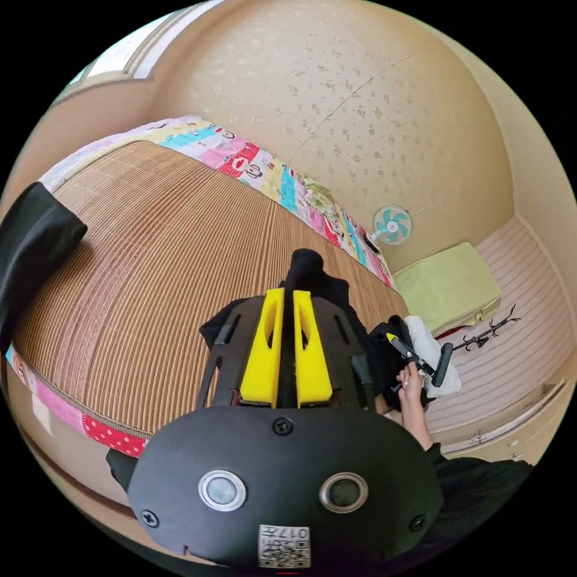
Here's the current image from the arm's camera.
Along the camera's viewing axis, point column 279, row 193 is 0.837 meters out.
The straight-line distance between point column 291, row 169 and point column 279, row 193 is 0.696 meters.
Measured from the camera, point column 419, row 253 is 1.953 meters away.
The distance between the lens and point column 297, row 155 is 1.184 meters.
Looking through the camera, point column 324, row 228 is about 1.016 meters away.
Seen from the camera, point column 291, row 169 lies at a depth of 1.261 meters.
